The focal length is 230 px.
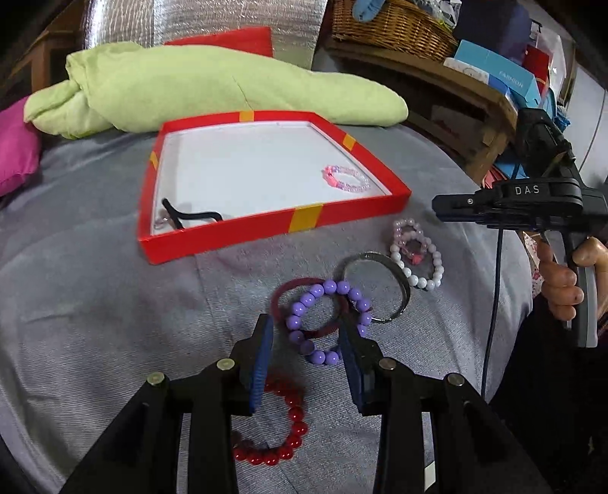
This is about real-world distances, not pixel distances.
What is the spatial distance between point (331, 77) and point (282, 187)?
374 millimetres

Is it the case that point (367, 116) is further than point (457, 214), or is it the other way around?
point (367, 116)

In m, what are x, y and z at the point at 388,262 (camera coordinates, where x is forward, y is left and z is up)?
(0.199, -0.076, -0.001)

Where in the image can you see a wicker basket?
(394, 27)

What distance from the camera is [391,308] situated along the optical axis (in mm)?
172

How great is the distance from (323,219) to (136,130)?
0.368m

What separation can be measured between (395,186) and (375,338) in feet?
0.592

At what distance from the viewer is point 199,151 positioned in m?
0.267

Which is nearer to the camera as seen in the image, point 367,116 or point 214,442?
point 214,442

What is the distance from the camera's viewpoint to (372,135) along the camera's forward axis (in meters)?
0.439

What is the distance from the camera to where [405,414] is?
0.051 m

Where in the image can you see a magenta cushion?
[15,152]

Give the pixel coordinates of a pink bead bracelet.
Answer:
(347,179)

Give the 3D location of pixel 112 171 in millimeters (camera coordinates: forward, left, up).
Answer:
(232, 274, 127)

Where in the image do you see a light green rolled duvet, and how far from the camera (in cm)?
(189, 84), 26.4 cm

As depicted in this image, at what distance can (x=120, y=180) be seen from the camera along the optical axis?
22.1cm

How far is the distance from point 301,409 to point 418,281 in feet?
0.466

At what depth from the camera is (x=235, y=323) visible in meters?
0.146

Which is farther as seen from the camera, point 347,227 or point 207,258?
point 347,227

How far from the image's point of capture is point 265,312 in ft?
0.505

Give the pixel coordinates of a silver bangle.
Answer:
(379, 289)

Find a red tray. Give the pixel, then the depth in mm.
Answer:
[227,240], 177 mm

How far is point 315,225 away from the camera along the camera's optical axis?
207mm
